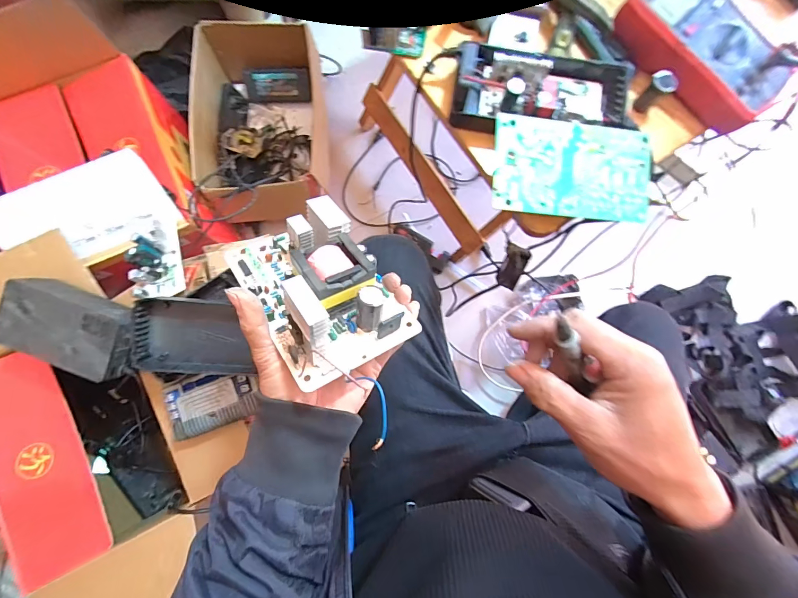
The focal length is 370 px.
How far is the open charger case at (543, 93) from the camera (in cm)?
37.9
